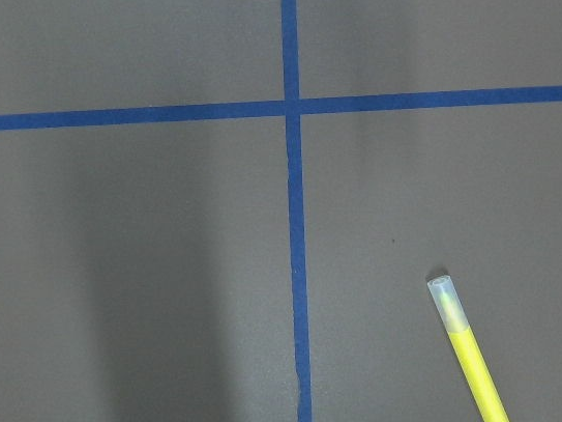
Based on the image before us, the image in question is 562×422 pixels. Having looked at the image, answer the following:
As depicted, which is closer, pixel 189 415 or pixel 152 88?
pixel 152 88

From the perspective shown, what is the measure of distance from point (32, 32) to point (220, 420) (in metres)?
0.294

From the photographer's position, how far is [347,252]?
32.7 cm

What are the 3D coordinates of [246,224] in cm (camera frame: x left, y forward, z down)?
(2.3, 32.5, 0.9)

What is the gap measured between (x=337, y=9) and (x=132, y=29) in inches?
5.31

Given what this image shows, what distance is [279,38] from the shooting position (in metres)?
0.313

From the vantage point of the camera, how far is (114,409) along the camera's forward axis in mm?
336

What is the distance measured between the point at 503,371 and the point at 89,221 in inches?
11.99

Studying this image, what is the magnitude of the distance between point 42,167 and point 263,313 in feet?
0.592

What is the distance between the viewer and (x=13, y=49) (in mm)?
313

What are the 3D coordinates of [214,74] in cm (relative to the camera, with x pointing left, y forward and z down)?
(4.4, 31.5, -9.0)

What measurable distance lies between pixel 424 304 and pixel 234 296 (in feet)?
0.430

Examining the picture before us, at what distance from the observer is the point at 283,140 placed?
319 millimetres

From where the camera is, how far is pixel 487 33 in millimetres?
314

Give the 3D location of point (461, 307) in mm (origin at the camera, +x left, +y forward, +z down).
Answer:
(-121, 324, 65)

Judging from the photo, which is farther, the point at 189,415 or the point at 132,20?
the point at 189,415

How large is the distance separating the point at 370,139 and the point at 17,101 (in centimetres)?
23.8

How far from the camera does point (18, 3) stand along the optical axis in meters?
0.310

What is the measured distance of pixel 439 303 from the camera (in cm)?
32.3

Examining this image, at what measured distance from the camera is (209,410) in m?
0.336
